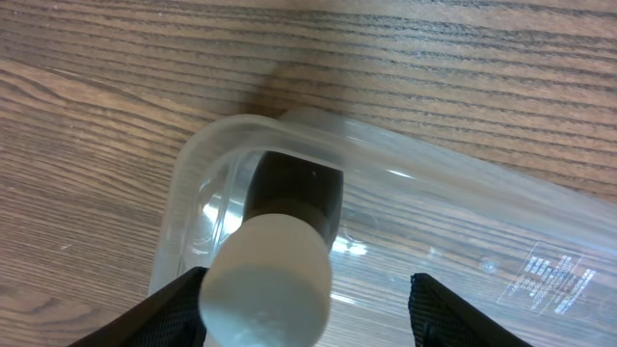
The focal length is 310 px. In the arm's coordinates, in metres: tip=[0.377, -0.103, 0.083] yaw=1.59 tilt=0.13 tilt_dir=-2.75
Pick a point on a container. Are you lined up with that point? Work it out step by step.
Container: at (448, 217)
Spot straight below the gripper: (316, 182)
Error right in the image ~ 0.078 m
Error up in the image ~ -0.020 m
Image right, in the arm's axes = (cos(yaw), sin(yaw)) = (cos(1.59), sin(1.59)) = (-0.019, 1.000)
Image up, in the arm's axes = (-sin(yaw), cos(yaw)) = (-1.000, -0.019)
Move = error right * image right + error up * image up = 0.078 * (-0.019, 1.000) + (-0.020) * (-1.000, -0.019) = (0.019, 0.078) m
Goal = tip + move = (0.377, -0.103) + (0.019, 0.078) = (0.396, -0.025) m
Distance to move = sqrt(0.019**2 + 0.078**2) = 0.080 m
Lined up (within 0.02 m)? 0.080 >= 0.02, so no
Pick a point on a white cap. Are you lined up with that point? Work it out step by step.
White cap: at (264, 297)
Spot straight below the gripper: (316, 182)
Error right in the image ~ -0.008 m
Error up in the image ~ 0.015 m (as if seen from straight overhead; perspective puts the point's pixel below the landing spot)
Image right, in the arm's axes = (cos(yaw), sin(yaw)) = (cos(1.59), sin(1.59)) = (-0.019, 1.000)
Image up, in the arm's axes = (-sin(yaw), cos(yaw)) = (-1.000, -0.019)
Move = error right * image right + error up * image up = -0.008 * (-0.019, 1.000) + 0.015 * (-1.000, -0.019) = (-0.015, -0.008) m
Goal = tip + move = (0.377, -0.103) + (-0.015, -0.008) = (0.362, -0.111) m
Distance to move = sqrt((-0.015)**2 + (-0.008)**2) = 0.017 m
Lined up (within 0.02 m)? 0.017 < 0.02, so yes
